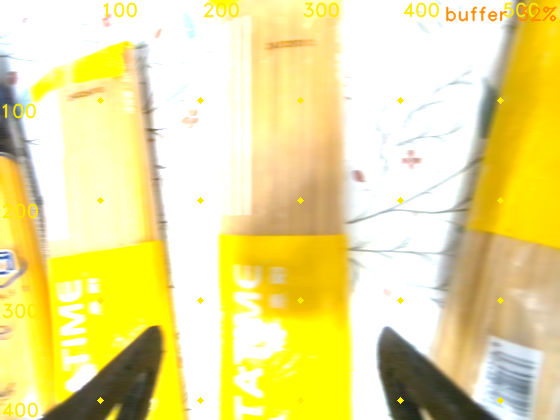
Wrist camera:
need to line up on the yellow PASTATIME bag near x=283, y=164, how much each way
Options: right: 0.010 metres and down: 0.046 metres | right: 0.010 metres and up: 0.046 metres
right: 0.010 metres and up: 0.046 metres
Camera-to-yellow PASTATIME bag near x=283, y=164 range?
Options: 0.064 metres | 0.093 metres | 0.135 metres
0.135 metres
